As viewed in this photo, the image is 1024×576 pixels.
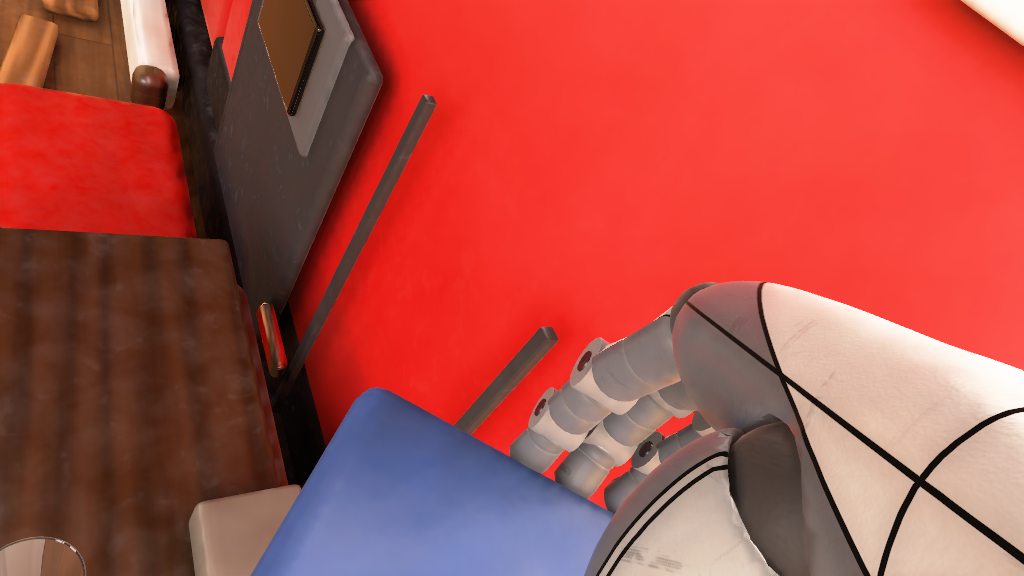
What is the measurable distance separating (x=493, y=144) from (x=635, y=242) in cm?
22.9

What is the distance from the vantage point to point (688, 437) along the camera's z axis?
0.19 m

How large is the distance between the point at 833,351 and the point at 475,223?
61.5 centimetres

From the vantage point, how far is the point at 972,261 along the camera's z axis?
12.92 inches

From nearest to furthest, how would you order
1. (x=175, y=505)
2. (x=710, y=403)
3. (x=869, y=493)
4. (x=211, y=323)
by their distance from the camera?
(x=869, y=493), (x=710, y=403), (x=175, y=505), (x=211, y=323)

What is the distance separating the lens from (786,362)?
8.8 cm

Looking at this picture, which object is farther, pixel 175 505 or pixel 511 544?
pixel 175 505

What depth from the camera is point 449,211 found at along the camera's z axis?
730 millimetres

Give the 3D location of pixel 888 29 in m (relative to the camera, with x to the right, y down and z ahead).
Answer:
(0.221, -0.152, 0.361)

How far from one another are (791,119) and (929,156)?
88 mm

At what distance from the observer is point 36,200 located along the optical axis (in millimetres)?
1058

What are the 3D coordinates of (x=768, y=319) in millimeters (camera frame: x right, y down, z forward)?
(42, 5, 100)

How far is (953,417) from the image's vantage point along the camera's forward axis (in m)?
0.06

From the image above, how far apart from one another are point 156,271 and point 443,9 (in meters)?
0.52

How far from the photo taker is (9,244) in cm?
75.5

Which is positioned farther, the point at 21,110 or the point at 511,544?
the point at 21,110

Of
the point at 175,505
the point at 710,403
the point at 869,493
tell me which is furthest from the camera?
the point at 175,505

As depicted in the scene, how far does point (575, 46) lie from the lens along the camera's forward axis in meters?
0.57

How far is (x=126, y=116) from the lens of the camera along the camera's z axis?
1.28 meters

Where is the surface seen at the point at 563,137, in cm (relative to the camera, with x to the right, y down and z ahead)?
(4.8, -14.1, 57.7)

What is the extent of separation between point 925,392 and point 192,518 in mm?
718

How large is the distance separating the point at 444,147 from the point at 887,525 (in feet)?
2.35

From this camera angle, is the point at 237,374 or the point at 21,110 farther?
the point at 21,110
